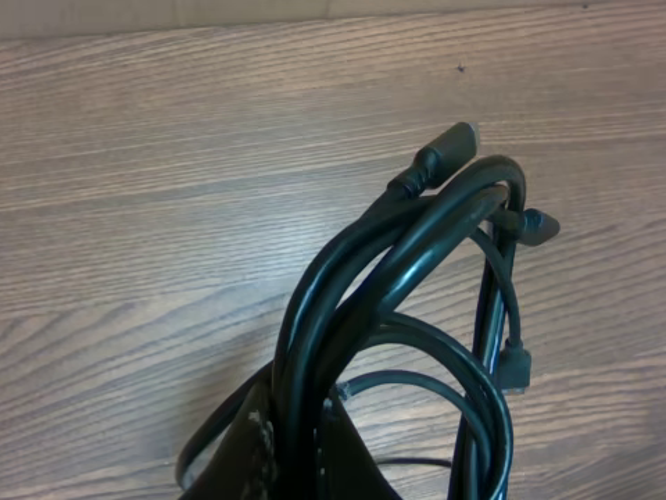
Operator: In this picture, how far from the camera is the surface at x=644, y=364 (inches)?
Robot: 16.4 inches
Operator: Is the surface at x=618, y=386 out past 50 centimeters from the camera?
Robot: no
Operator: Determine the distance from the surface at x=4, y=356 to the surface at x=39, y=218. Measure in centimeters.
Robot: 11.0 centimeters
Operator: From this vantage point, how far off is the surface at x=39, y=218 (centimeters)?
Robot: 35.1 centimeters
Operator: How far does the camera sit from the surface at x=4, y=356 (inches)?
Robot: 12.6 inches
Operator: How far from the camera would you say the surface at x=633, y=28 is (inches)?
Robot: 20.8 inches
